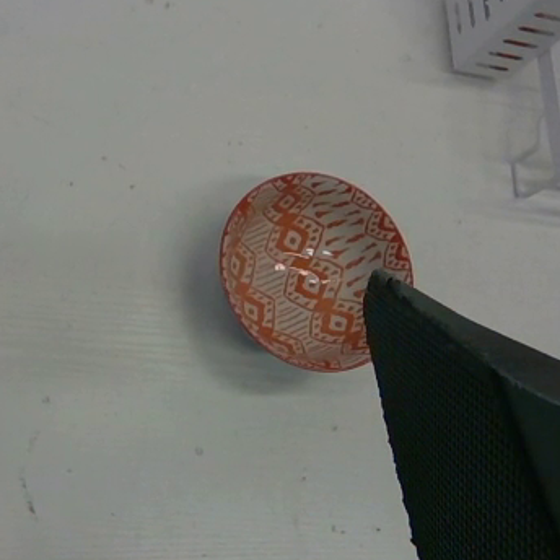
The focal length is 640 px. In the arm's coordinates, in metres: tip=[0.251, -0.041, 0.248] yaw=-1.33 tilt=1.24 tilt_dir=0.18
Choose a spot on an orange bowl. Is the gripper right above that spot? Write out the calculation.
Orange bowl: pixel (306, 236)
Where the gripper would land: (95, 407)
Offset right in the picture: about 0.127 m
Offset up in the picture: about 0.107 m
Picture right, in the arm's axes = (cos(yaw), sin(yaw)) = (cos(-1.33), sin(-1.33)) = (0.238, -0.971)
Picture up, in the arm's axes = (-sin(yaw), cos(yaw)) = (0.971, 0.238)
Move = offset right * picture right + offset up * picture up = 0.127 * (0.238, -0.971) + 0.107 * (0.971, 0.238) = (0.134, -0.098) m
Goal = tip + move = (0.251, -0.041) + (0.134, -0.098) = (0.385, -0.139) m
Distance to move = sqrt(0.134^2 + (-0.098)^2) = 0.166 m
Lined up (within 0.02 m)? 0.166 >= 0.02, so no
